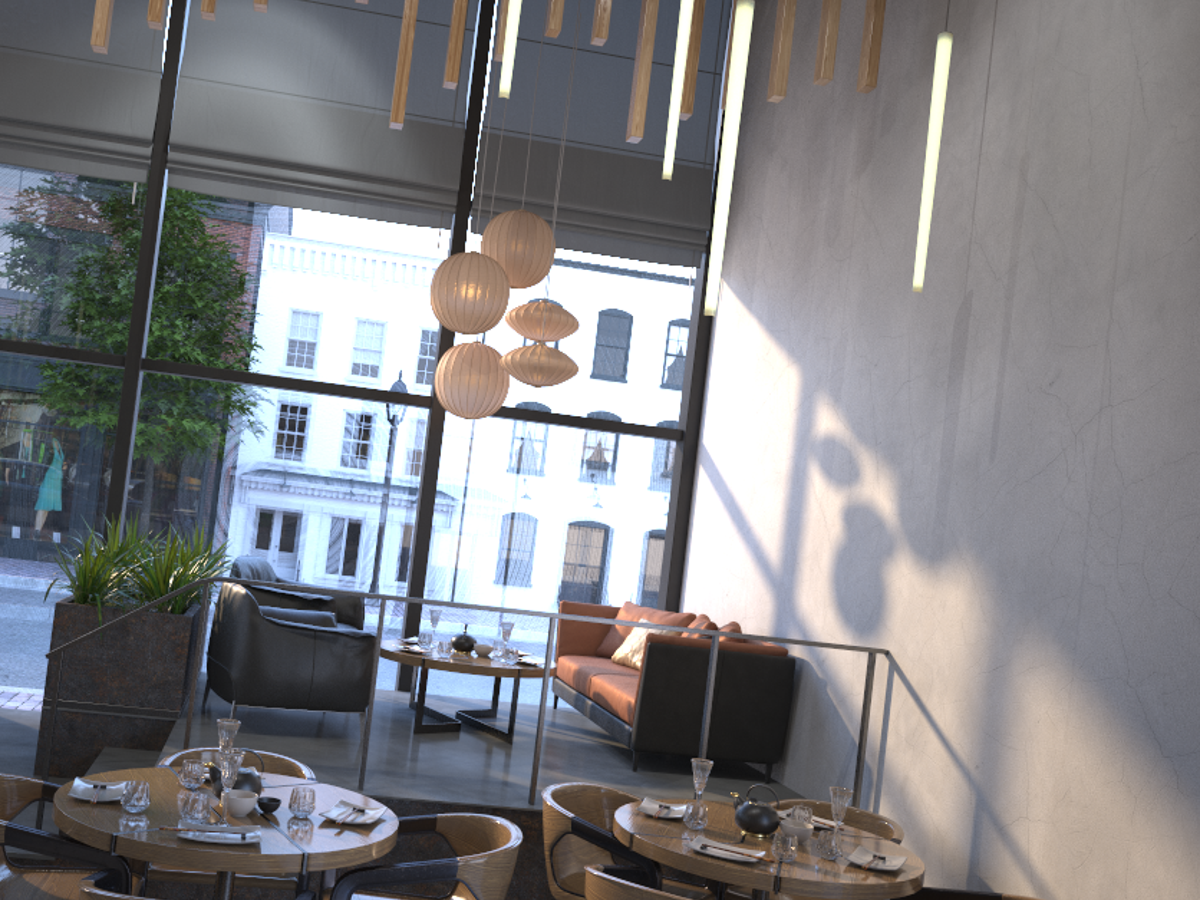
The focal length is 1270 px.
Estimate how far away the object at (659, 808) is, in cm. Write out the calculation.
Edges: (639, 804), (685, 813)
Physical size ≈ 17.7 cm
Apparent size = √((685 - 639)² + (813 - 804)²) = 47 px
Depth = focal length · physical size / apparent size = 1270 · 17.7 / 47 = 478.3 cm
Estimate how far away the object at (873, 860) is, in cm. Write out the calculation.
Edges: (849, 854), (902, 866)
Physical size ≈ 18.5 cm
Apparent size = √((902 - 849)² + (866 - 854)²) = 54 px
Depth = focal length · physical size / apparent size = 1270 · 18.5 / 54 = 435.1 cm
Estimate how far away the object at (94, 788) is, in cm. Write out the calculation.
Edges: (71, 788), (124, 793)
Physical size ≈ 17.1 cm
Apparent size = √((124 - 71)² + (793 - 788)²) = 53 px
Depth = focal length · physical size / apparent size = 1270 · 17.1 / 53 = 409.8 cm
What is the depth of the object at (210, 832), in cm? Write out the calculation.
Edges: (159, 829), (261, 837)
Physical size ≈ 29.7 cm
Apparent size = √((261 - 159)² + (837 - 829)²) = 102 px
Depth = focal length · physical size / apparent size = 1270 · 29.7 / 102 = 369.8 cm
